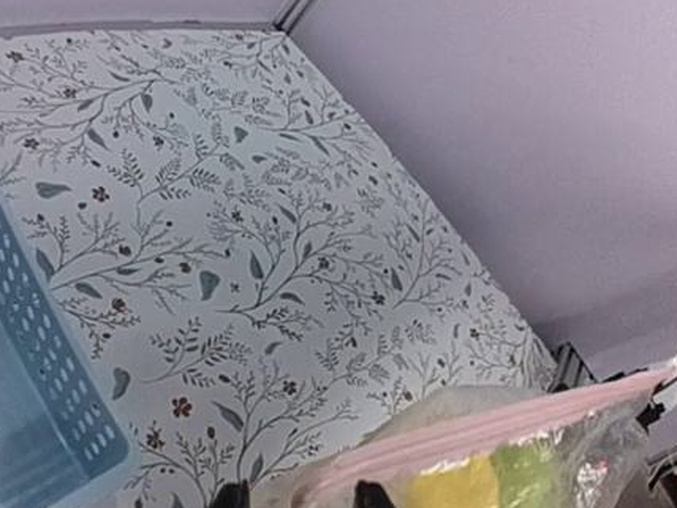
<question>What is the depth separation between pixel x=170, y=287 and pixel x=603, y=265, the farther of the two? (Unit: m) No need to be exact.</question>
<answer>0.32 m.</answer>
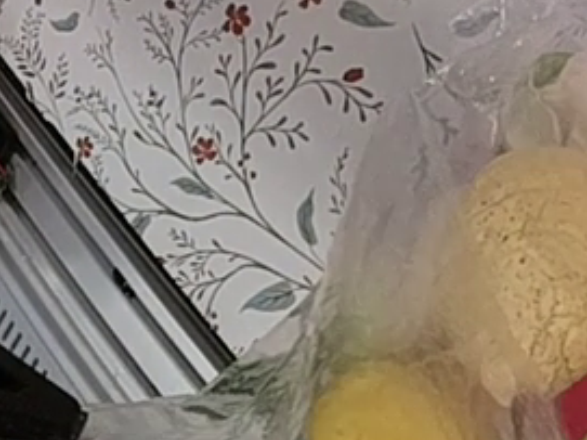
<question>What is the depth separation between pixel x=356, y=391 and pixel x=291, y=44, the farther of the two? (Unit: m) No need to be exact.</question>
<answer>0.19 m.</answer>
